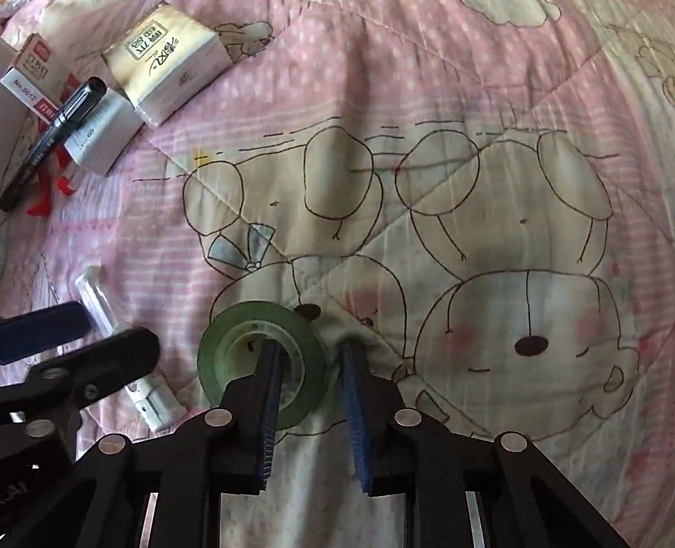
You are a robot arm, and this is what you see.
depth to the spot at 176,275:
13.5 centimeters
front-most of the spot at 146,437, the spot at 45,403:
the spot at 45,403
distant one of the spot at 189,451, the spot at 429,388:
the spot at 429,388
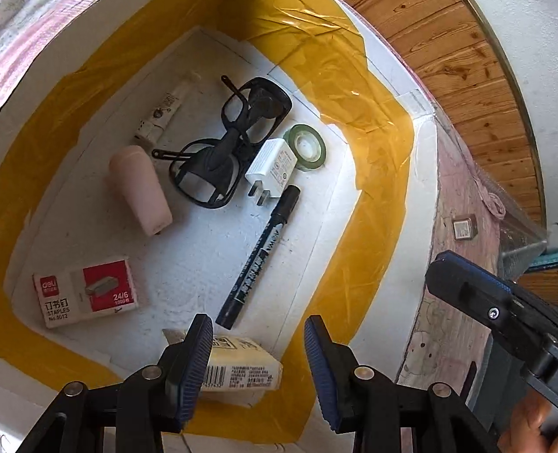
depth to the spot at 283,50:
21.8 centimeters
front-most of the spot at 159,77, the spot at 412,107:
the spot at 159,77
distant one of the spot at 225,77, the spot at 385,387:
the spot at 225,77
